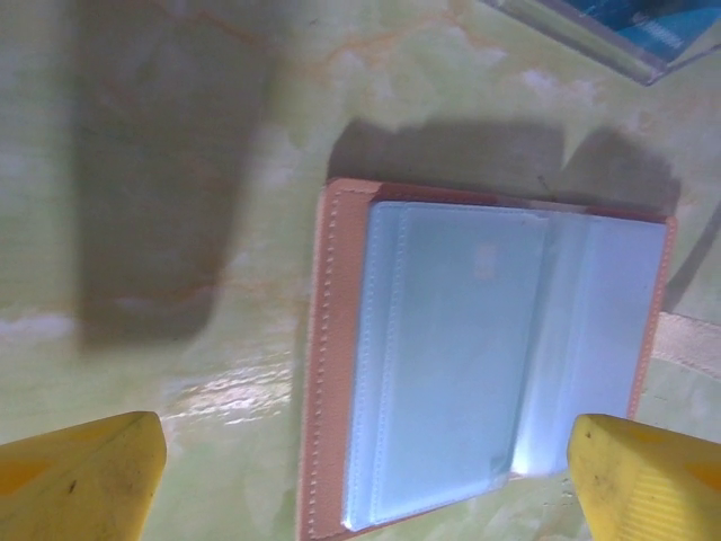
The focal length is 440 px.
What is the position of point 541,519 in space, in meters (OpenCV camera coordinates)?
(0.079, 0.108, 0.191)

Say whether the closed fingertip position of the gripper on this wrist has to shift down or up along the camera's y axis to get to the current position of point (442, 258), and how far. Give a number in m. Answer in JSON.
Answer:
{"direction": "up", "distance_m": 0.033}

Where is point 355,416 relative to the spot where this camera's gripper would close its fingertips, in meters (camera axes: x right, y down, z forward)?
(-0.003, 0.010, 0.026)

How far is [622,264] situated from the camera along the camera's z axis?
0.528 ft

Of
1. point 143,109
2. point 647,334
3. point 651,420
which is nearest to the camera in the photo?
point 143,109

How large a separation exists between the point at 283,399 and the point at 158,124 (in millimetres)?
74

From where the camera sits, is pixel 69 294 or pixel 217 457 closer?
pixel 69 294

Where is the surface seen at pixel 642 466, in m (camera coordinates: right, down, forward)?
(0.046, 0.032, 0.071)

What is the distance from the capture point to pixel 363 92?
0.113 m

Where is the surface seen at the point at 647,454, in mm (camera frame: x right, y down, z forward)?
(47, 30, 72)

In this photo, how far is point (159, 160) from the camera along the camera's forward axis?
94 mm

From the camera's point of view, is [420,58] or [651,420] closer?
[420,58]

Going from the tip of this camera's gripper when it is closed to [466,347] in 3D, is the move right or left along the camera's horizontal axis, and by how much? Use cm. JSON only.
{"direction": "right", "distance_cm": 3.1}

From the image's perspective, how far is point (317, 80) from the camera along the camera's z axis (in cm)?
10.7

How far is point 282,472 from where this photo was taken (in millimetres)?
124

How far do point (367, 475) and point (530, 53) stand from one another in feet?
0.445

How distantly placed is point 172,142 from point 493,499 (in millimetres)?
168

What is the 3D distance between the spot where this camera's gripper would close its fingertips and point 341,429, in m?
0.030

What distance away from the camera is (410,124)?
0.121 meters

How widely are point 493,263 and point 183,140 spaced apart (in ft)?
0.294

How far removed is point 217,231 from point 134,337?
0.030 meters

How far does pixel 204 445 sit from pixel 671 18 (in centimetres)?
18.7

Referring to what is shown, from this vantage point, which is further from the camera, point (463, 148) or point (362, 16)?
point (463, 148)

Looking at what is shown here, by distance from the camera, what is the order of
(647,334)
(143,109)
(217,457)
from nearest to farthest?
(143,109)
(217,457)
(647,334)

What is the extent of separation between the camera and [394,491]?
0.429ft

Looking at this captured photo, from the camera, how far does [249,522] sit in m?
0.122

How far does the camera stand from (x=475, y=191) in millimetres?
136
